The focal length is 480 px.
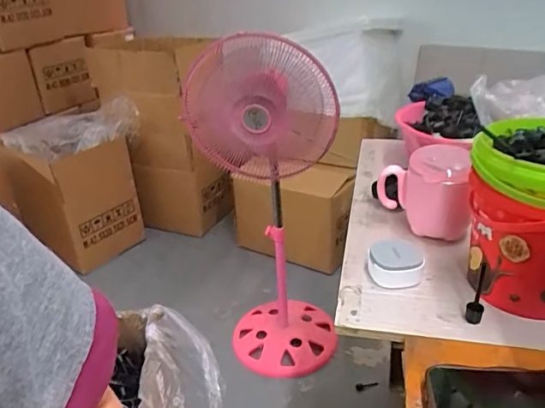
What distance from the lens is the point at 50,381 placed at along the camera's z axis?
243 millimetres

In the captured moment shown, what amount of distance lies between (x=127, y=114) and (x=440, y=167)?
1.444m

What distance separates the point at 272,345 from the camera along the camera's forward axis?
1.368 metres

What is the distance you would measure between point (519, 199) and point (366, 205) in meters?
0.264

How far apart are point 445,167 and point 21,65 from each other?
2.149 m

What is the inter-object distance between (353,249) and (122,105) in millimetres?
1432

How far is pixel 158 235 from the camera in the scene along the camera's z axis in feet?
6.465

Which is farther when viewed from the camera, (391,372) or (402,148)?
(391,372)

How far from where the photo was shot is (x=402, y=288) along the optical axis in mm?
490

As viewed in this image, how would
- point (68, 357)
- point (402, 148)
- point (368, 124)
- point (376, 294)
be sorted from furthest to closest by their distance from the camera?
point (368, 124)
point (402, 148)
point (376, 294)
point (68, 357)

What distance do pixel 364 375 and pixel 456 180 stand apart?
2.943 feet

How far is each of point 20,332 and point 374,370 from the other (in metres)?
1.191

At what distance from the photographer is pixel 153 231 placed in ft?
6.510

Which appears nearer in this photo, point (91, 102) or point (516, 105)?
point (516, 105)

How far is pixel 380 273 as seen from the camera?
19.41 inches

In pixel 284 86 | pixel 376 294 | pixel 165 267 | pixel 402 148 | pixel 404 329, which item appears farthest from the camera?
pixel 165 267

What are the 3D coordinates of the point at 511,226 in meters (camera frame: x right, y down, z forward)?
(0.203, 0.019, 0.410)

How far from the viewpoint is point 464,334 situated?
0.433 metres

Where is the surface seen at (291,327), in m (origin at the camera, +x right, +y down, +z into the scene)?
(0.055, 0.356, 1.386)

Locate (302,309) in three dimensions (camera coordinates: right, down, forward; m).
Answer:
(0.094, 0.323, 1.486)

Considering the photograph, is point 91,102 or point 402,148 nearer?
point 402,148

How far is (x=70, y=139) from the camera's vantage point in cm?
190.9

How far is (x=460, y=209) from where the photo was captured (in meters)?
0.537
